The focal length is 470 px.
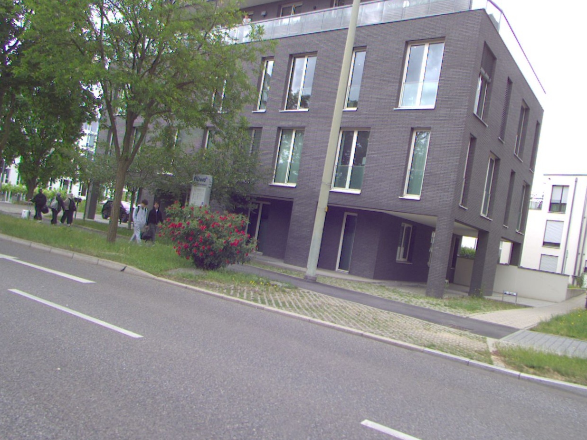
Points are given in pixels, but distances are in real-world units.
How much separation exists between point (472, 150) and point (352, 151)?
496cm

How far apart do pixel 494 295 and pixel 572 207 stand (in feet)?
62.3

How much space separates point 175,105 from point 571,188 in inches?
1396

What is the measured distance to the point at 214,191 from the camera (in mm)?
20762

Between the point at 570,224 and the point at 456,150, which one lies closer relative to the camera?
the point at 456,150

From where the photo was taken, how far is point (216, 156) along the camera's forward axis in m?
21.5

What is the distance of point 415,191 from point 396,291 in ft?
13.4

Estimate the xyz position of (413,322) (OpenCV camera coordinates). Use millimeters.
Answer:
(2637, 2168, 10064)

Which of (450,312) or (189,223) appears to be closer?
(189,223)

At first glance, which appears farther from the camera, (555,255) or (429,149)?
(555,255)

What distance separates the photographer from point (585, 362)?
746 cm

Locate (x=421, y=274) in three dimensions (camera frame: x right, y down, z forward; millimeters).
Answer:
(6696, 2757, 24024)

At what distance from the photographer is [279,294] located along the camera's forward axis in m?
10.8

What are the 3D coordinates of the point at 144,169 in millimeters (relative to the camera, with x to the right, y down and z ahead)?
(-7415, -2427, 24240)

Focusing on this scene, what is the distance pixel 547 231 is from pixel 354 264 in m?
25.3

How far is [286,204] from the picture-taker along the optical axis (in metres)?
23.8

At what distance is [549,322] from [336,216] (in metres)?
11.2

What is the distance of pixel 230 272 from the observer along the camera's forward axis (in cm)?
1389

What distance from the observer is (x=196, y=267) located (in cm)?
1233

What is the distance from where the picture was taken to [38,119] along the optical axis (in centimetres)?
4045

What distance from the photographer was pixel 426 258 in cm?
2431

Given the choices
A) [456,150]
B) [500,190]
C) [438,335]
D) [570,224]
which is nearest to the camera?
[438,335]

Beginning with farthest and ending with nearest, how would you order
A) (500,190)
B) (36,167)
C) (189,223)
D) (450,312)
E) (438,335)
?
(36,167) > (500,190) > (450,312) > (189,223) > (438,335)
